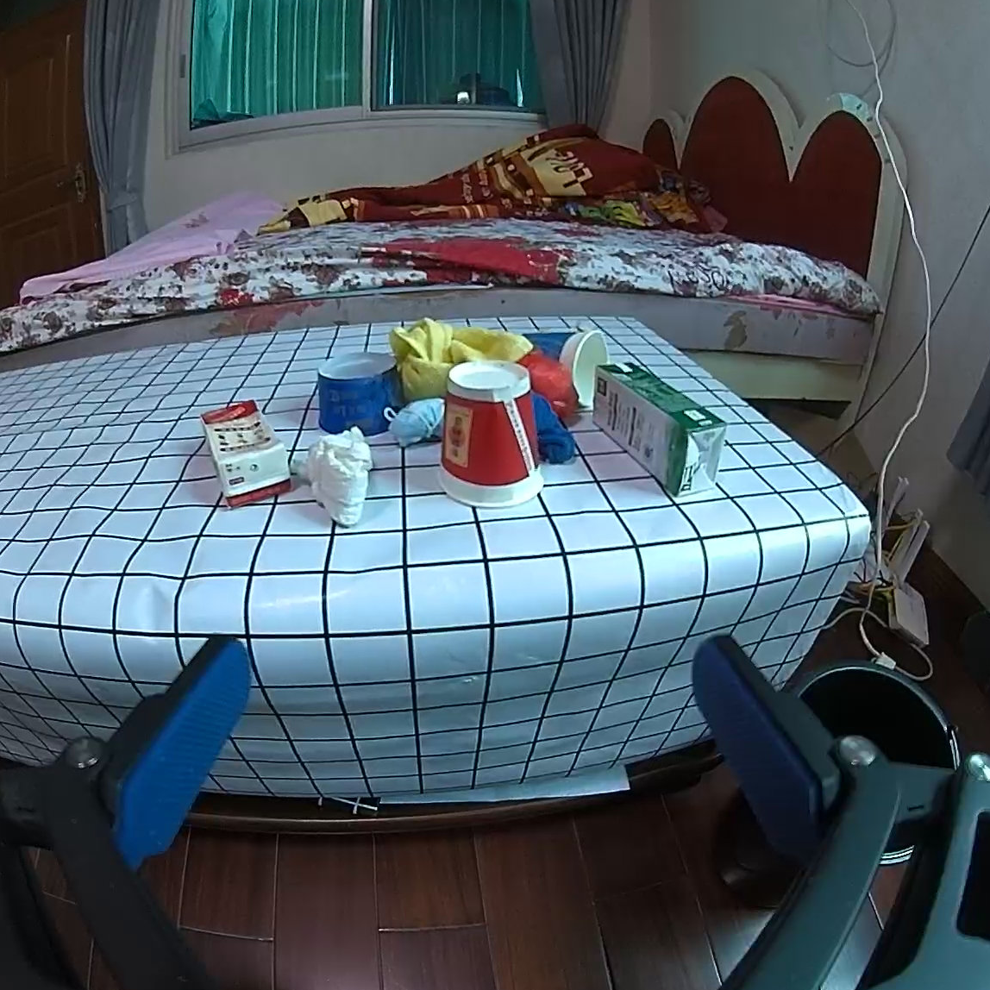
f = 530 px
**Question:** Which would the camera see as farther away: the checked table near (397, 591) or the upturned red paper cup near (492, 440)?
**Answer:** the upturned red paper cup

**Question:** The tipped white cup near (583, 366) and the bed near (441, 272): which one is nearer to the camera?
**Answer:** the tipped white cup

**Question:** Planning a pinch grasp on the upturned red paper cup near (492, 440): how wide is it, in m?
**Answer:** 0.061 metres

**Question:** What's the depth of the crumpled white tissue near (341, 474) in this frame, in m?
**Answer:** 0.314 metres

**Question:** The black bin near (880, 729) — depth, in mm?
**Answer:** 418 millimetres

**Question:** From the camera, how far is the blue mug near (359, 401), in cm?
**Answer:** 41.8 centimetres

